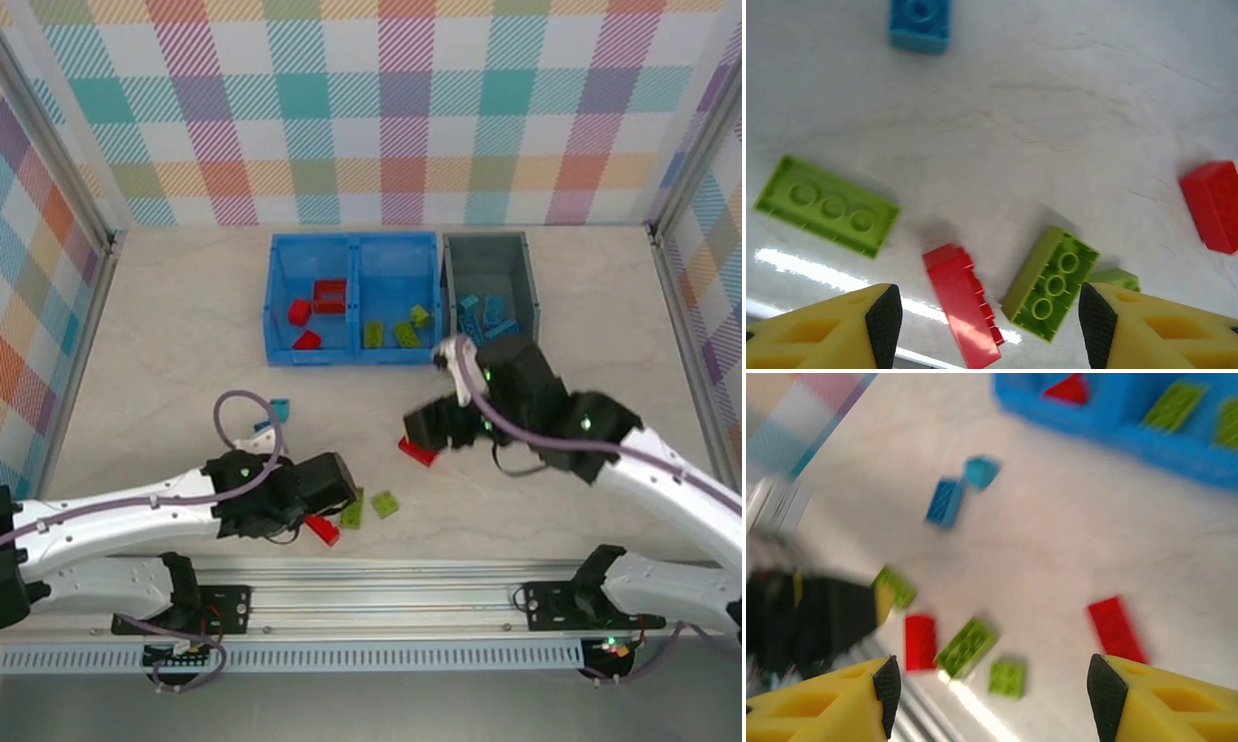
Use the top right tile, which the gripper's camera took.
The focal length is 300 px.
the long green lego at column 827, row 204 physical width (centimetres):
3.2
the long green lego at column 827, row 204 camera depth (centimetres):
15.6
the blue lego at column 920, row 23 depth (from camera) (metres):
0.155
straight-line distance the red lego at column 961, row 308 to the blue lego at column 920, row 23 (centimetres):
14.9
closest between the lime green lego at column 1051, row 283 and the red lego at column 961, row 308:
red lego
